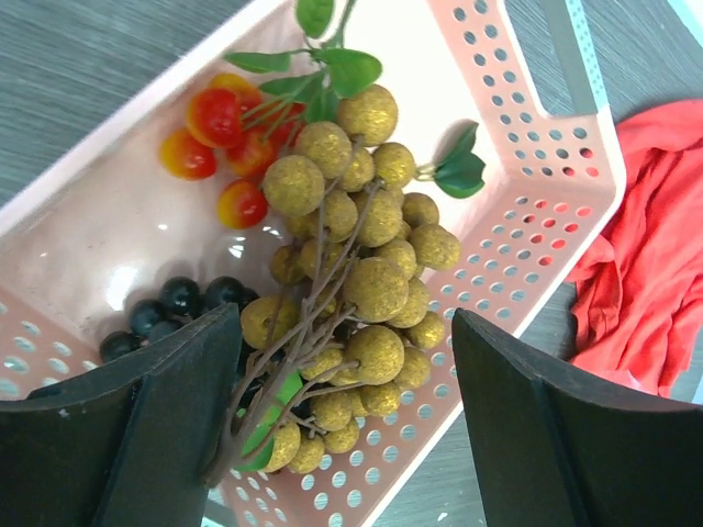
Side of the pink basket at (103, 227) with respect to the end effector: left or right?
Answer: Confirmed: left.
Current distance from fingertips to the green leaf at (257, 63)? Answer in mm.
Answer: Looks like 112 mm.
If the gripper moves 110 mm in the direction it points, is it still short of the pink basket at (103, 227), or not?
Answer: No
